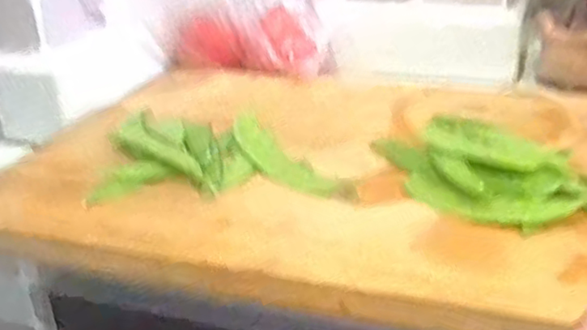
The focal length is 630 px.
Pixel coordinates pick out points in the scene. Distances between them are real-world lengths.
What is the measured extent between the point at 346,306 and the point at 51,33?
0.304m

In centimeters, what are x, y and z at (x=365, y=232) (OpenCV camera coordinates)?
(3.5, 3.3, 30.9)

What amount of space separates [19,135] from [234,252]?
25.8 cm

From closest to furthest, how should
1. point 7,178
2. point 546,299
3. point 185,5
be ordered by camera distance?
point 546,299 → point 7,178 → point 185,5

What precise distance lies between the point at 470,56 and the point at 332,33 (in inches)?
4.94

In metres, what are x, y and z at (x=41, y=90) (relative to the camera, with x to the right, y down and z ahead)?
(-0.176, -0.052, 0.448)

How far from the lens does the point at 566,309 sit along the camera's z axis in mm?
252

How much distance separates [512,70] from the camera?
1.761ft

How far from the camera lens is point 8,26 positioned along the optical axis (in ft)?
1.468

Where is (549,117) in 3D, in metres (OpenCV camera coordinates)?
(0.175, -0.033, 0.431)

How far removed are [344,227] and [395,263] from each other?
0.123 feet

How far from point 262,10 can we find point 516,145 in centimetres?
25.6

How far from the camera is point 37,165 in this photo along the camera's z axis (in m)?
0.394

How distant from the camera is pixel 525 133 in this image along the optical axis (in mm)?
419

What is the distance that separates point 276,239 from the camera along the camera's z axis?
30.5 centimetres

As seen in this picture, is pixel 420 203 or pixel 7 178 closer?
pixel 420 203

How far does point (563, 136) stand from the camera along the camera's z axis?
1.330ft

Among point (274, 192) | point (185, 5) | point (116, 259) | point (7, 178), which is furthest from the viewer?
point (185, 5)

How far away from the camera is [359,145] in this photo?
402 millimetres

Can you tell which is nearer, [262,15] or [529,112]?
[529,112]

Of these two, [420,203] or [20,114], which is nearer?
[420,203]

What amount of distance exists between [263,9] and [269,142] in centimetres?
16.5

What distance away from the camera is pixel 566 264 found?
281 mm
